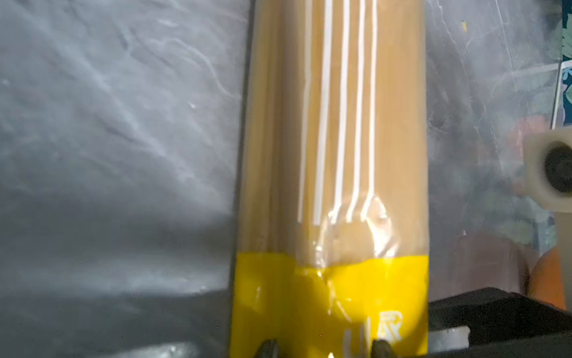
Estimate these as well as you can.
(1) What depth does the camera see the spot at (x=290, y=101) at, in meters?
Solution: Looks like 0.091 meters.
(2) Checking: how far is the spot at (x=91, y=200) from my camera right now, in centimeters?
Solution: Roughly 8.1 centimeters from the viewpoint.
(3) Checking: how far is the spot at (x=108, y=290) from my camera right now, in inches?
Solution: About 3.3 inches.
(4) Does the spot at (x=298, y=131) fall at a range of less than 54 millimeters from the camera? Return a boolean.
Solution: False
